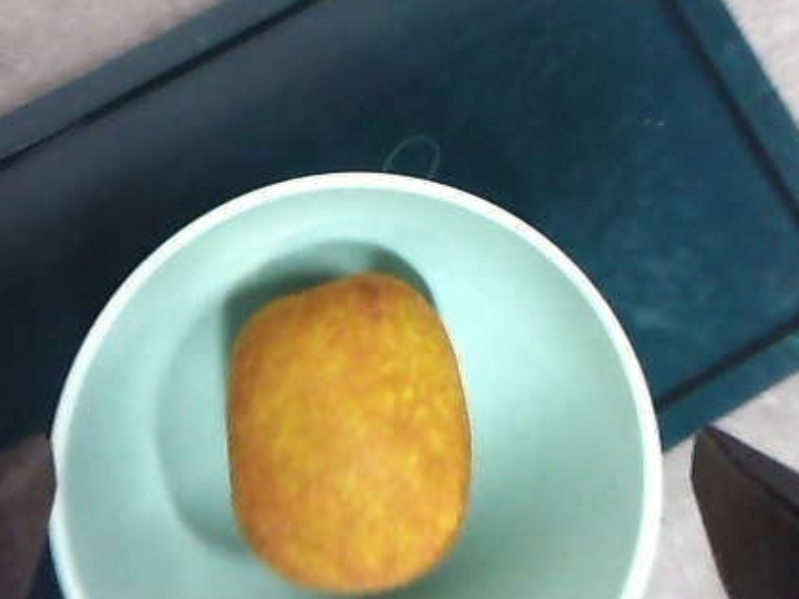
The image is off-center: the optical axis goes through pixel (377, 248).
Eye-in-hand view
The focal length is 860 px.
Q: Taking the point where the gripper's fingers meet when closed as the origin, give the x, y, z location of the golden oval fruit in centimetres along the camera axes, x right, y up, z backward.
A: -0.8, -1.0, -6.5
